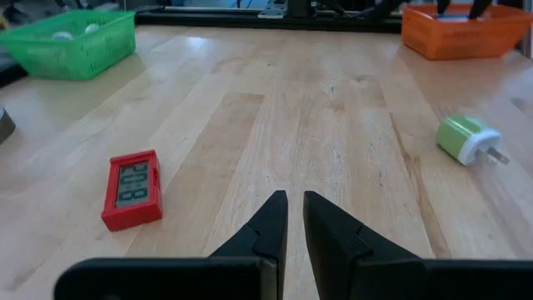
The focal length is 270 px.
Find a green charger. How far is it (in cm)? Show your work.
Position in the image: (467, 137)
Endpoints: (463, 163), (485, 123)
Apparent span = √((485 - 463)² + (163 - 123)²) = 46 px
True span ≈ 3.6 cm
Distance from the camera = focal length · true span / apparent span = 270 · 3.6 / 46 = 21.1 cm
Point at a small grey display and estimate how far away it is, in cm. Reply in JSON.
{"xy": [132, 190], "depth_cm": 18.9}
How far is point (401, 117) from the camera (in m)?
0.28
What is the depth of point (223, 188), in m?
0.20
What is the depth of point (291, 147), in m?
0.24
